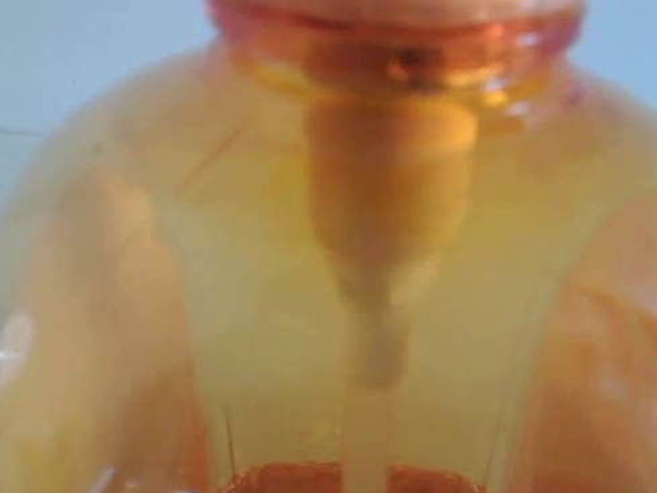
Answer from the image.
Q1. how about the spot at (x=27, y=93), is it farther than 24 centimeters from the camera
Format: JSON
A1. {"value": true}

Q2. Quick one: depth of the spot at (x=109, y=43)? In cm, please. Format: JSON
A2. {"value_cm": 48.4}

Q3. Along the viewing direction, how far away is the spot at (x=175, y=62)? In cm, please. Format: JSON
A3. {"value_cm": 47.6}

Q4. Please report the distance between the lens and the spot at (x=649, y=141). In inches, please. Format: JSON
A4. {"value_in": 17.6}

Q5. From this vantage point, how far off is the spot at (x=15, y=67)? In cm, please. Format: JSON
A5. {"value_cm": 50.4}

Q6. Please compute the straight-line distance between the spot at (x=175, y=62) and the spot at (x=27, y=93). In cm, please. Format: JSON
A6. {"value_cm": 12.4}

